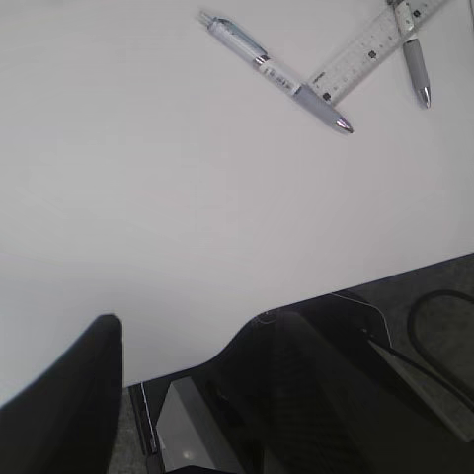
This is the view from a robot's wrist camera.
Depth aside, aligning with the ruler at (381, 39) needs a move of 148 millimetres to the right and 68 millimetres up.
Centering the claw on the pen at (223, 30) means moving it 21 millimetres to the right and 75 millimetres up.
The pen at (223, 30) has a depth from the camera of 369 millimetres.
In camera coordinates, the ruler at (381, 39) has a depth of 392 millimetres.
